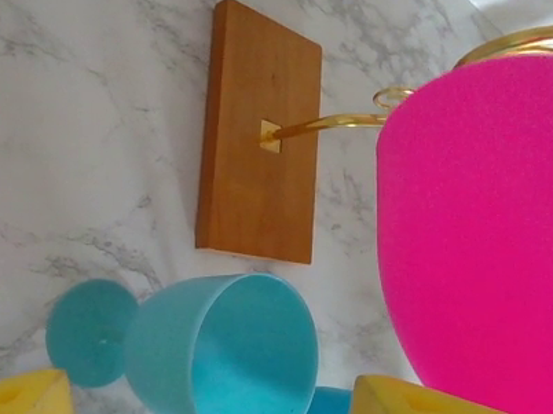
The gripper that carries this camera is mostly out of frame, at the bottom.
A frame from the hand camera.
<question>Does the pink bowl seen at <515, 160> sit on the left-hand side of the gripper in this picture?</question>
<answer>nope</answer>
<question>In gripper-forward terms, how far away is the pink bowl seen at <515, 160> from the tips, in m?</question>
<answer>Close to 0.071 metres.</answer>
